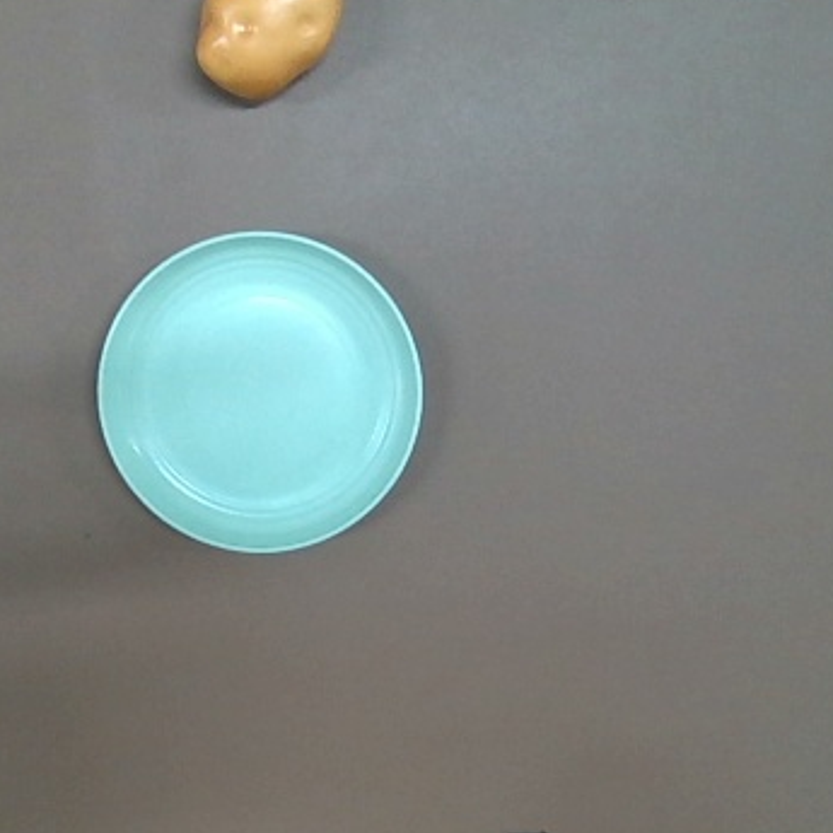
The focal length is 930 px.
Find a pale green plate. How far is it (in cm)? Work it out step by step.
Position in the image: (259, 392)
Endpoints: (97, 392), (423, 392)
Size in pixels = 423 - 97 = 326 px
True size ≈ 19.9 cm
Depth = focal length × true size / size in pixels = 930 × 19.9 / 326 = 56.8 cm
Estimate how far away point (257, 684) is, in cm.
64.9
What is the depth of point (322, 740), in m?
0.662
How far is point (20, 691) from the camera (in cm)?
64.8
